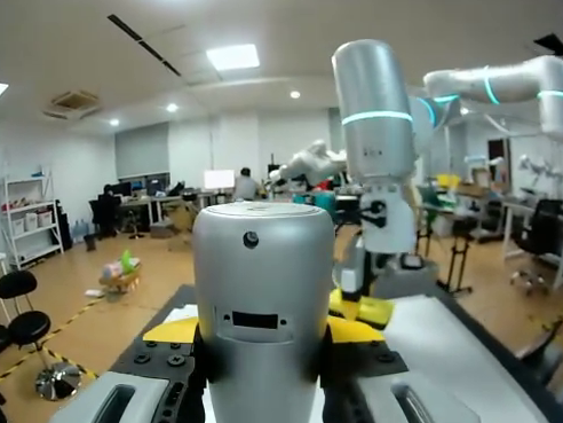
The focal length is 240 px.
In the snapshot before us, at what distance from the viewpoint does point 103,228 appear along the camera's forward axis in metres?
4.284

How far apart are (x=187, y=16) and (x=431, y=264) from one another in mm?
3096

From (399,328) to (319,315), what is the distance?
1.335ft

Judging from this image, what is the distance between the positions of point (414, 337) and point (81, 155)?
5.881 m

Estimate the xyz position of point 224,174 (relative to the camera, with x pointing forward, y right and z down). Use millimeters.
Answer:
(4565, -1089, -711)

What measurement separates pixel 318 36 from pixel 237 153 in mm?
2972

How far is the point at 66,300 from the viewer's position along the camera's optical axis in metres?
1.646

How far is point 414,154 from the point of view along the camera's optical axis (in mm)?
277

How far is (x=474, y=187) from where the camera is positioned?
10.037ft

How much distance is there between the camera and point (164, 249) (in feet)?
11.621

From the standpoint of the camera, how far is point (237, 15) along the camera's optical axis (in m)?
1.746

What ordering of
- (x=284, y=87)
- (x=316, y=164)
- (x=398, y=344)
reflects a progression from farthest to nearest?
(x=284, y=87) → (x=316, y=164) → (x=398, y=344)

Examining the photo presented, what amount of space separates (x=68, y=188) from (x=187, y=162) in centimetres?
272.3

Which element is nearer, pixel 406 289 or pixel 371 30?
pixel 406 289

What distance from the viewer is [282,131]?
4.723 m

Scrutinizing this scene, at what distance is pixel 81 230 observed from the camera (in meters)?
3.840

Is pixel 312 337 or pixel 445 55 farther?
pixel 445 55

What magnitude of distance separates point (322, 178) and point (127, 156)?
5.072m

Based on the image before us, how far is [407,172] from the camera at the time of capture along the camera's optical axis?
0.270 m

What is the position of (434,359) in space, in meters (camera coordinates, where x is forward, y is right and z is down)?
(0.272, 0.245, 0.229)

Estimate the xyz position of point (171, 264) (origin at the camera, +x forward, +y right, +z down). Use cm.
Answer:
(288.1, -143.4, 68.8)

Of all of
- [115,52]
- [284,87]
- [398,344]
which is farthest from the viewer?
[284,87]

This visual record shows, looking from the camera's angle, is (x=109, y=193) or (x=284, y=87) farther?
(x=109, y=193)
